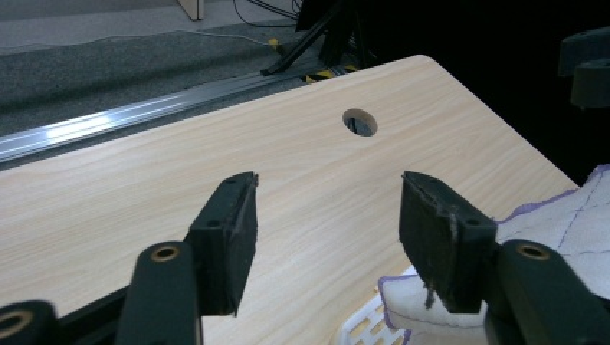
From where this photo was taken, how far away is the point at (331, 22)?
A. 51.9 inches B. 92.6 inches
A
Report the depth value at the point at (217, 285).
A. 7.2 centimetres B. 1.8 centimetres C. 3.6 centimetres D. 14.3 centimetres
A
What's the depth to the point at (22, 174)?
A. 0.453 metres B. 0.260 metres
B
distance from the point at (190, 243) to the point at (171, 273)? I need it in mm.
10 millimetres
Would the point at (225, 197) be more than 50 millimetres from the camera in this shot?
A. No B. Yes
B
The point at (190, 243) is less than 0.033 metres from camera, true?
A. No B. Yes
A
